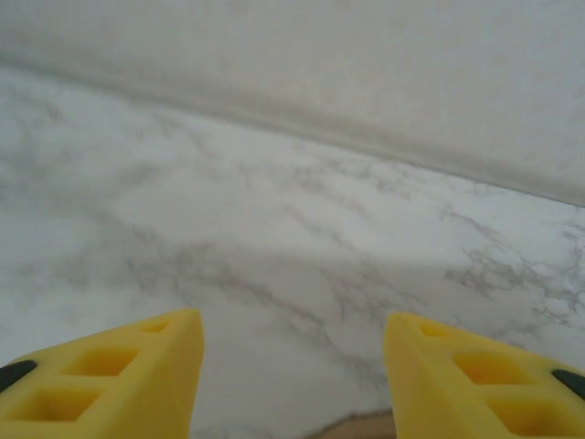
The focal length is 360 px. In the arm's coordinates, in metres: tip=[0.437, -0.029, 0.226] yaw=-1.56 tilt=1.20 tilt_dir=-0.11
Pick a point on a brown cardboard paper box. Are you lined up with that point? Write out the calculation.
Brown cardboard paper box: at (368, 425)
Where the gripper would land if lowered straight down: (208, 432)
Offset right in the image ~ 0.127 m
Offset up in the image ~ 0.012 m
Image right, in the arm's axes = (cos(yaw), sin(yaw)) = (cos(-1.56), sin(-1.56)) = (0.011, -1.000)
Image up, in the arm's axes = (-sin(yaw), cos(yaw)) = (1.000, 0.011)
Move = offset right * image right + offset up * image up = 0.127 * (0.011, -1.000) + 0.012 * (1.000, 0.011) = (0.013, -0.127) m
New position = tip + move = (0.437, -0.029) + (0.013, -0.127) = (0.450, -0.156) m
Distance to move = sqrt(0.013**2 + (-0.127)**2) = 0.128 m
Lined up (within 0.02 m)? 0.128 >= 0.02, so no
